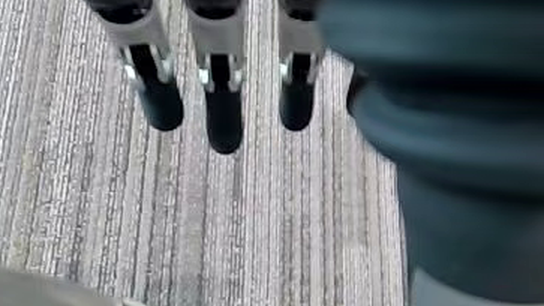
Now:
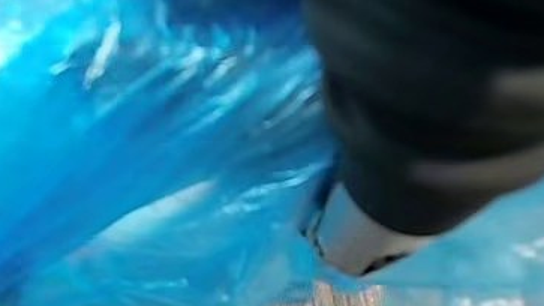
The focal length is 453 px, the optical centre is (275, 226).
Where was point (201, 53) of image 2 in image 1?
out of view
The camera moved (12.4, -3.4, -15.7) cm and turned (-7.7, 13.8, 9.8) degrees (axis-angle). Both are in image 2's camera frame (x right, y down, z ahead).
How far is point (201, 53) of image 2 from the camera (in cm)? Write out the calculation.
Match in image 1: out of view, so can't triangulate
Depth ≈ 8.8 cm
